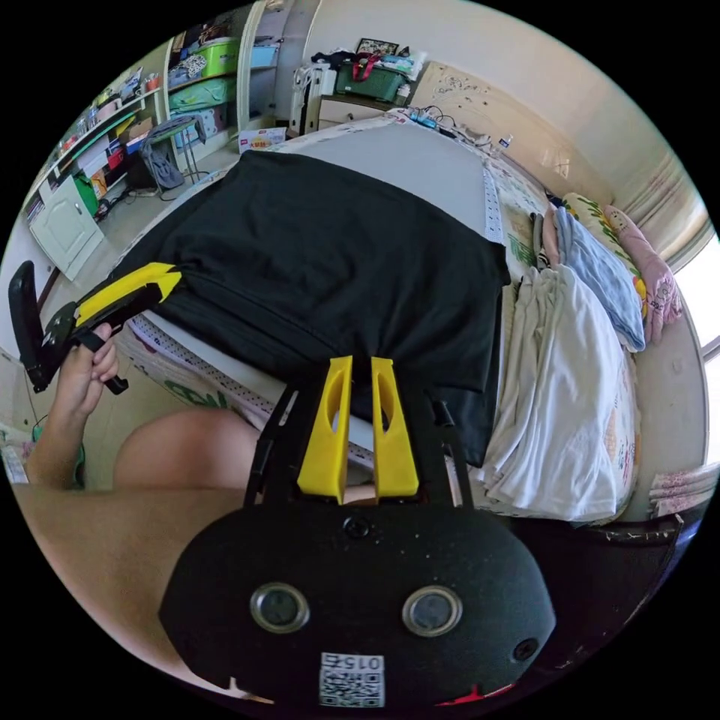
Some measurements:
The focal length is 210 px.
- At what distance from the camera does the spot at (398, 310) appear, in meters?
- 0.26 meters
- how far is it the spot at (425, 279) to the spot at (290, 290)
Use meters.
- 0.19 meters
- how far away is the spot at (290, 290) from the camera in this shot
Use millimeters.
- 236 millimeters
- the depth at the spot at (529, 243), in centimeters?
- 50 centimeters
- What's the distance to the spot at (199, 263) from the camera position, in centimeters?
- 22 centimeters
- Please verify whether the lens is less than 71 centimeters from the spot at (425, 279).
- yes
